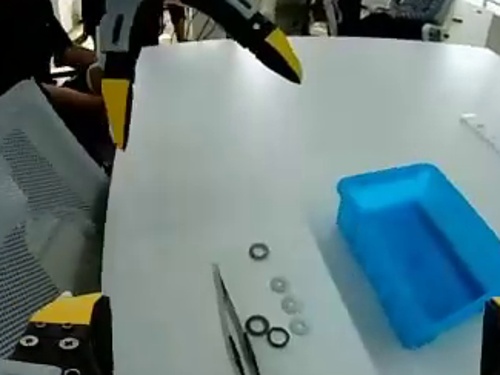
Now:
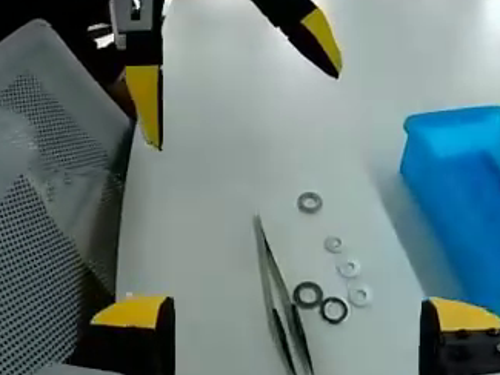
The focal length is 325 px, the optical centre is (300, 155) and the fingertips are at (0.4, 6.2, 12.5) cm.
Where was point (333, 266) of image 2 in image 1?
[277, 302]
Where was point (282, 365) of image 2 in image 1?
out of view
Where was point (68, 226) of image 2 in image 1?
[54, 274]
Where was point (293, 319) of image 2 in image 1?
[245, 345]
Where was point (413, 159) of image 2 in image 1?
[345, 213]
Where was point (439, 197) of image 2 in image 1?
[366, 245]
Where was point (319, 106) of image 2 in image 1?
[270, 164]
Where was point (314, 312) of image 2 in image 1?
[262, 339]
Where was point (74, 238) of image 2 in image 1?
[59, 285]
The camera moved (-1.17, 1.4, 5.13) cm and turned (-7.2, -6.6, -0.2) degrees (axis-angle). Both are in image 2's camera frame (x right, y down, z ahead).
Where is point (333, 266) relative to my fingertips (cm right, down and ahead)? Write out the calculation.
Match in image 1: (277, 302)
Lens distortion: too large to triangulate
Depth ≈ 21.0 cm
Right of the camera ≈ 2.2 cm
Down from the camera ≈ 7.5 cm
Offset = (right, down, depth) − fingertips = (2.2, 7.5, 21.0) − (0.4, 6.2, 12.5) = (1.8, 1.3, 8.5) cm
Between the fingers? no
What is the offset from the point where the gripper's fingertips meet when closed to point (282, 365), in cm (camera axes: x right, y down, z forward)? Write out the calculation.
Match in image 1: out of view, so can't triangulate
Depth ≈ 16.1 cm
Right of the camera ≈ -1.1 cm
Down from the camera ≈ 12.2 cm
Offset = (right, down, depth) − fingertips = (-1.1, 12.2, 16.1) − (0.4, 6.2, 12.5) = (-1.5, 6.0, 3.6) cm
Between the fingers? no
